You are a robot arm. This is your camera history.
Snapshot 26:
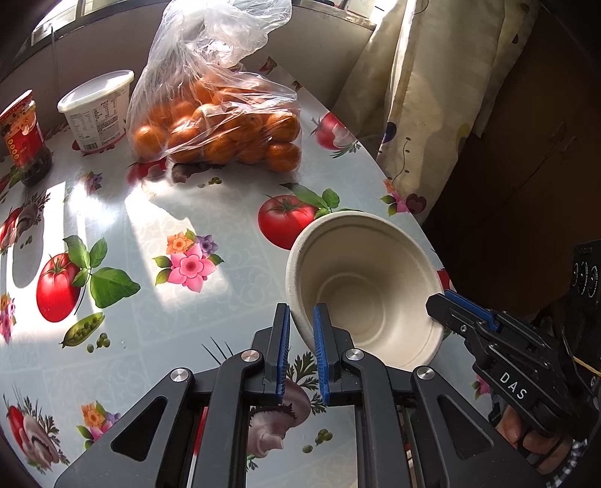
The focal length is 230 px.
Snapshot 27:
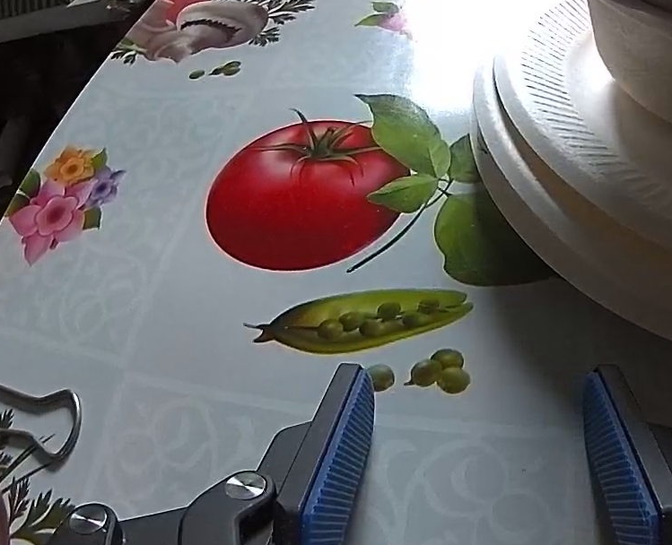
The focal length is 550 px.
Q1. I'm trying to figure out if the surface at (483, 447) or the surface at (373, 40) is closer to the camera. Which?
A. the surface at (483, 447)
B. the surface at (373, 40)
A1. A

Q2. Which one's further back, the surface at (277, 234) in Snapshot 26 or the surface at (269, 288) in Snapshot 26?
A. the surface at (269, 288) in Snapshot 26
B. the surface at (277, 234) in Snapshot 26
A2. B

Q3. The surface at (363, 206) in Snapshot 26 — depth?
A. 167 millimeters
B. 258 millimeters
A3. B

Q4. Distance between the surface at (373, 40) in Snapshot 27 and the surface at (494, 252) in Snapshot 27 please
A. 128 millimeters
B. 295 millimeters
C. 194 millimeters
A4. A

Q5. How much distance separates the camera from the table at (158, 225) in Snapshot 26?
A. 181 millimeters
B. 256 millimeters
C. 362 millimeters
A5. A

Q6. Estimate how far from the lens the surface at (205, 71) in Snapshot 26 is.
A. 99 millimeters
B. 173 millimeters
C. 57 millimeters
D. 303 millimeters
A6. B

